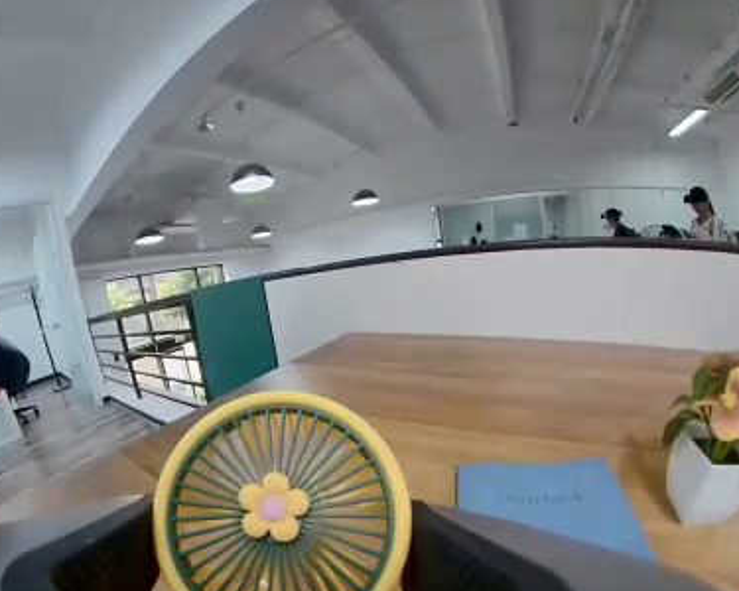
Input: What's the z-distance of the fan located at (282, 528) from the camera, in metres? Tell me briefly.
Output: About 0.07 m.
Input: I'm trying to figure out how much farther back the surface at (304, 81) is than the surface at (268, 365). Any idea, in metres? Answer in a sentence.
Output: The gap is 2.55 m.
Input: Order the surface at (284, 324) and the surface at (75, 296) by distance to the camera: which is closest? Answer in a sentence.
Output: The surface at (284, 324) is in front.
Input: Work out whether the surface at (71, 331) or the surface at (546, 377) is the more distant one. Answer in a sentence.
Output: The surface at (71, 331) is further away.
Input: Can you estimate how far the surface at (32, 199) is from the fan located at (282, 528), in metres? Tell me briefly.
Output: Straight line: 3.95 m.
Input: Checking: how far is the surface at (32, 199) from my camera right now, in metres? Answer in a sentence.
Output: It's roughly 1.85 m from the lens.
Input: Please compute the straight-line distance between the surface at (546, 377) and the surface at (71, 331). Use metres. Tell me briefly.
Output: About 3.84 m apart.
